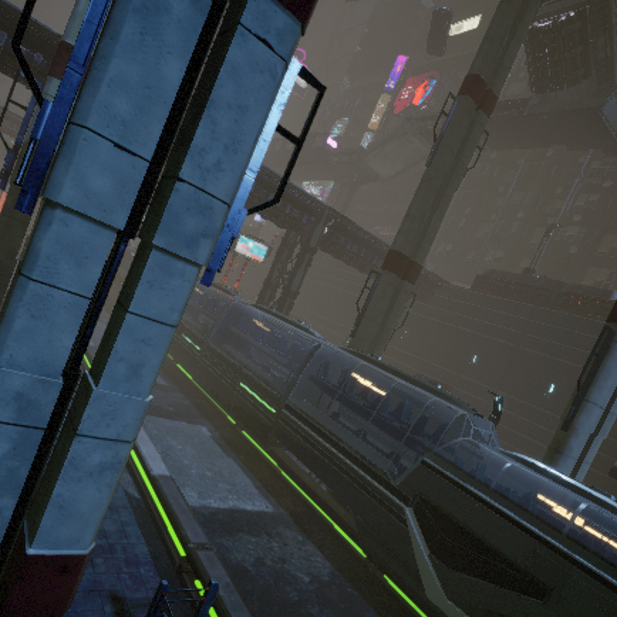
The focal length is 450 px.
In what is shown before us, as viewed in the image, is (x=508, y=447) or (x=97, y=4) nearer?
(x=97, y=4)

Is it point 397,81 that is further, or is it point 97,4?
point 397,81

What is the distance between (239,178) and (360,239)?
82.4 ft

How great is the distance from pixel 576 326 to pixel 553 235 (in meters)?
16.6

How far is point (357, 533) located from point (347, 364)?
32.5 ft

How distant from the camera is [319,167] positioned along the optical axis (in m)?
59.3

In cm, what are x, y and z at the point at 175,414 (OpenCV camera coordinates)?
(-625, 499, 2060)

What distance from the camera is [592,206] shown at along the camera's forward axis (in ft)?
133

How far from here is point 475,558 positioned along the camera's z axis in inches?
426

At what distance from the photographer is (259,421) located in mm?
18878

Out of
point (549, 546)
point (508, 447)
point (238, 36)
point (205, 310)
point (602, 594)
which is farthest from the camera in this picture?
point (508, 447)

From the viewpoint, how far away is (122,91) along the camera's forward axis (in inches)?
206

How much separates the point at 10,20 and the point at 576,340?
1270 inches

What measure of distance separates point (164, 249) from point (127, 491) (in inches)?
357

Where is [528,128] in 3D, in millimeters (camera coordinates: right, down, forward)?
(17444, -14238, 38829)

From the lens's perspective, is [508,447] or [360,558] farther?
[508,447]

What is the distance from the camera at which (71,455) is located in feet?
18.9

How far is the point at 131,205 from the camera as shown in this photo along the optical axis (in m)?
5.54

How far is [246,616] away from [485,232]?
47252 mm

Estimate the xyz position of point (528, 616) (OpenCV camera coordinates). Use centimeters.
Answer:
(467, 659, 955)

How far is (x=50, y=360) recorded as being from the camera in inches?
213

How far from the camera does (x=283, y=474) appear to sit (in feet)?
60.8

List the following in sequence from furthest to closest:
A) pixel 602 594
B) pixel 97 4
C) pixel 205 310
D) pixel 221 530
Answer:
pixel 205 310, pixel 221 530, pixel 602 594, pixel 97 4
